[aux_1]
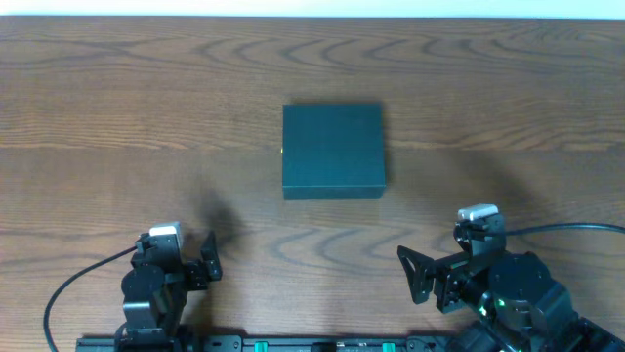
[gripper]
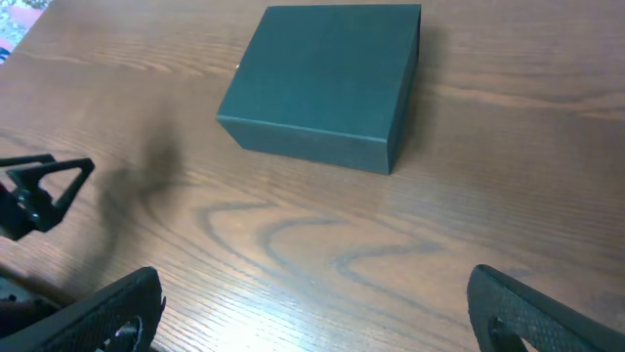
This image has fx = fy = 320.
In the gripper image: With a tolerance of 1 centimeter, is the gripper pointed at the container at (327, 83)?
No.
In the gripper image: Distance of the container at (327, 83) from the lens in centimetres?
34.5 centimeters or so.
